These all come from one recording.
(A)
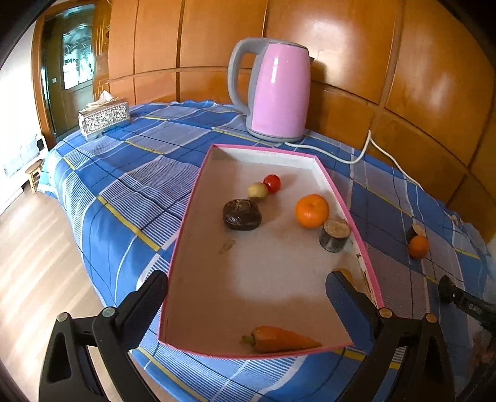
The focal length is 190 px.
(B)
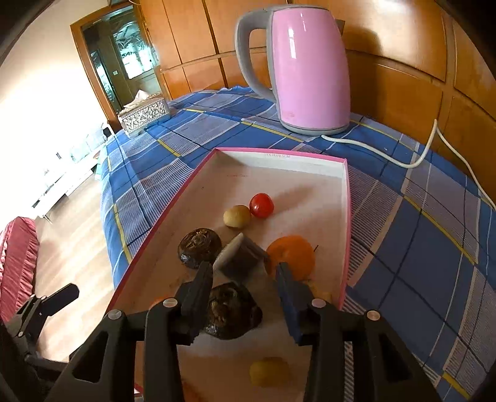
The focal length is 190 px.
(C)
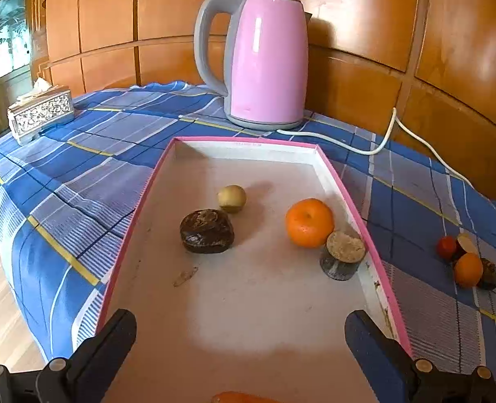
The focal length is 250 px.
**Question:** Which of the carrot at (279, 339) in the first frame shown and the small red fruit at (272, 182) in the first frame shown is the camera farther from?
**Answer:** small red fruit

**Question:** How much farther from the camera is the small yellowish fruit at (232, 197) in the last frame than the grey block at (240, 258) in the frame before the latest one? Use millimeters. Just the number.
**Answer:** 86

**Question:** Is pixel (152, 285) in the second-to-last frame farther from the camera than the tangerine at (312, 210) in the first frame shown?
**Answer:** nope

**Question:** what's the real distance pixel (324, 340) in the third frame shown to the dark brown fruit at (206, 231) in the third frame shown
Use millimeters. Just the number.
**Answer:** 118

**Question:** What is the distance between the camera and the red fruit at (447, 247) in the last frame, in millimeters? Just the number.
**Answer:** 223

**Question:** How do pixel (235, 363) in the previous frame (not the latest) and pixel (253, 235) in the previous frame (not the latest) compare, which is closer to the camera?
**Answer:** pixel (235, 363) in the previous frame (not the latest)

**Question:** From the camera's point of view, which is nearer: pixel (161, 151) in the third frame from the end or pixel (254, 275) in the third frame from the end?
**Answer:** pixel (254, 275) in the third frame from the end

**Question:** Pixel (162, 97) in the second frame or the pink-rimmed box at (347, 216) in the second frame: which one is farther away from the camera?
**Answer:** pixel (162, 97) in the second frame

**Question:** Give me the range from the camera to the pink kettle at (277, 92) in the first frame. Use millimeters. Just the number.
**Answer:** 338

